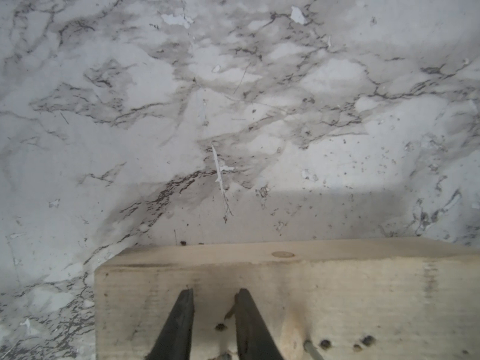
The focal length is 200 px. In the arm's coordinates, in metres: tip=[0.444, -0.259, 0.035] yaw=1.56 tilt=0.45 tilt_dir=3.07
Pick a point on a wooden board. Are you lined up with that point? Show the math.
Wooden board: pixel (409, 291)
Going straight down, the gripper lands at: (211, 297)
Gap right in the image ~ 0.085 m
Gap up in the image ~ 0.006 m
Image right, in the arm's axes = (cos(yaw), sin(yaw)) = (cos(1.56), sin(1.56)) = (0.011, 1.000)
Image up, in the arm's axes = (-sin(yaw), cos(yaw)) = (-1.000, 0.011)
Move = gap right * image right + gap up * image up = 0.085 * (0.011, 1.000) + 0.006 * (-1.000, 0.011) = (-0.005, 0.085) m
Target = tip + move = (0.444, -0.259) + (-0.005, 0.085) = (0.439, -0.174) m
Length of the move = sqrt((-0.005)**2 + 0.085**2) = 0.085 m
Lined up (within 0.02 m)? 0.085 >= 0.02, so no
